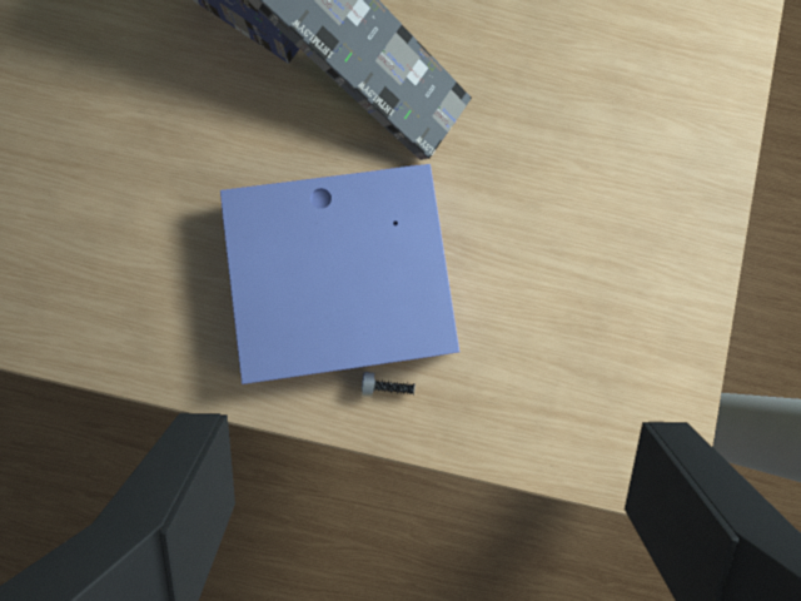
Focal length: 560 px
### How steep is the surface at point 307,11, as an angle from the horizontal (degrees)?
Around 27°.

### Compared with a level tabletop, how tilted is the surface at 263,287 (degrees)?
Around 0°.

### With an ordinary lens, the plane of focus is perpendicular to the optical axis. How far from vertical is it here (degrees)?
Around 83°.

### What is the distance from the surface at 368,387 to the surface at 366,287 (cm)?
Around 7 cm.

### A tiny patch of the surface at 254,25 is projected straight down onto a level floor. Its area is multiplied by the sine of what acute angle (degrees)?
Around 0°.

